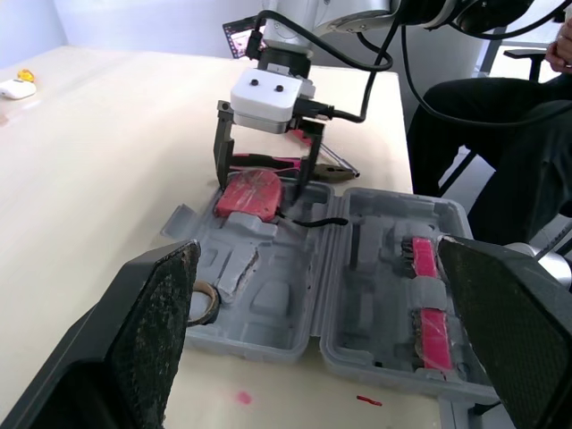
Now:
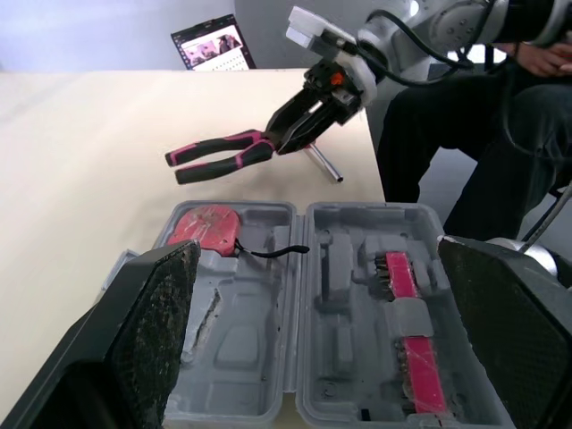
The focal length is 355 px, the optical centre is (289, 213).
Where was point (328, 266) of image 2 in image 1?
[358, 243]
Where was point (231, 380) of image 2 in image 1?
[263, 322]
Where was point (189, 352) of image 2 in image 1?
[230, 294]
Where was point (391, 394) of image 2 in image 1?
[403, 354]
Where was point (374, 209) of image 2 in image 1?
[406, 200]
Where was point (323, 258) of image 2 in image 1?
[355, 236]
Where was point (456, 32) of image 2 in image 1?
moved
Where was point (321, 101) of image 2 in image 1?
moved
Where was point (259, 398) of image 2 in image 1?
[287, 339]
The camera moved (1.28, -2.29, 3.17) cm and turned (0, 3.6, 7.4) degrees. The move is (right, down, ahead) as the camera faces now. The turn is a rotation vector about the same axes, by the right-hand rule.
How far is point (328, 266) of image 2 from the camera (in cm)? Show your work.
Same point in image 1: (358, 243)
Lens distortion: small
Corrected for the turn = (358, 243) rotated by (0, -3.6, -7.4) degrees = (338, 235)
Shift in y = 235 - 266 = -31 px
Pixels from centre = 235 - 213 = 22 px
Depth = (focal length * move down - pixels from centre * move ahead) / shift = (355 * (-2.29) - 22 * 3.17) / (-31) = (-812.95 - 69.74) / (-31) = -882.69 / (-31) = 28.5 cm
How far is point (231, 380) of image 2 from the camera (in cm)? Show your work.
Same point in image 1: (263, 322)
Lens distortion: small
Corrected for the turn = (263, 322) rotated by (0, -3.6, -7.4) degrees = (255, 326)
Shift in y = 326 - 380 = -54 px
Pixels from centre = 326 - 213 = 113 px
Depth = (focal length * move down - pixels from centre * move ahead) / shift = (355 * (-2.29) - 113 * 3.17) / (-54) = (-812.95 - 358.21) / (-54) = -1171.16 / (-54) = 21.7 cm
